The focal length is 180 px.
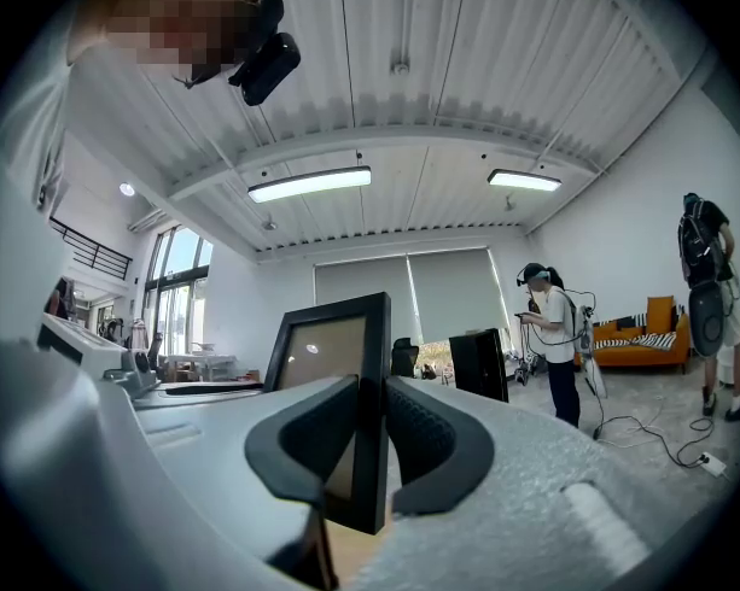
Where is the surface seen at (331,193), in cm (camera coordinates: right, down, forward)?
(-51.1, -133.6, 217.6)

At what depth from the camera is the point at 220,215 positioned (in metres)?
2.14

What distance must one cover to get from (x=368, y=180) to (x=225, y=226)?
2.42 meters

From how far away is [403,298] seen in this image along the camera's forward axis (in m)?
3.38

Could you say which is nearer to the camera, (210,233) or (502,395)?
(502,395)

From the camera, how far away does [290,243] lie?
3237 mm

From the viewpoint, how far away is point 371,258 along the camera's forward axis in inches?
137.98

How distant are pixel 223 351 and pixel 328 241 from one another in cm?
302.5

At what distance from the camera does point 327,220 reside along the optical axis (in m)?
2.72

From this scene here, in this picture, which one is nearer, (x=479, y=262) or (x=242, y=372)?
(x=242, y=372)

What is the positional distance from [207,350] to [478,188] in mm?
5208

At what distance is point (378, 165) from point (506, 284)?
329.0cm

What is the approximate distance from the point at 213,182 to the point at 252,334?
2647 mm

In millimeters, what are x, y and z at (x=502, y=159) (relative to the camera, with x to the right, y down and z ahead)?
(1688, -1705, 1661)

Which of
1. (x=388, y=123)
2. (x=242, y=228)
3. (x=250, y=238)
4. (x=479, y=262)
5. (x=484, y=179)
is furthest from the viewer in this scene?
(x=479, y=262)

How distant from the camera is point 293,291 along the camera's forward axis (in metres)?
3.31

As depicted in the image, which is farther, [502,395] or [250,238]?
[250,238]

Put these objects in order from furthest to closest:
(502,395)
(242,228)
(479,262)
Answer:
(479,262) > (242,228) > (502,395)

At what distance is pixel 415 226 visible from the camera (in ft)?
10.42

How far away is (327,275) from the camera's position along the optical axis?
349.6 cm

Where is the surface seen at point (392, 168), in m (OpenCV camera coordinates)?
(0.267, -1.486, 1.855)

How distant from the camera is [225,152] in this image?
1.15m

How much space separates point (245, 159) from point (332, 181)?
90.2cm
